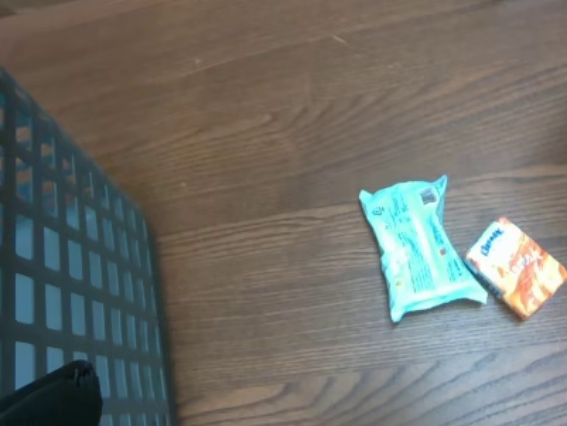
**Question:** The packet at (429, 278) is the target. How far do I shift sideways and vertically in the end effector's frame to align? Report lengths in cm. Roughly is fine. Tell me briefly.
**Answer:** Shift 8 cm to the right and 14 cm down.

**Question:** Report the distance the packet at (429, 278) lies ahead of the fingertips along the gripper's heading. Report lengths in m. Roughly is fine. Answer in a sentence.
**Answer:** In the pointing direction, the distance still to close between the jaws and the packet at (429, 278) is 0.26 m.

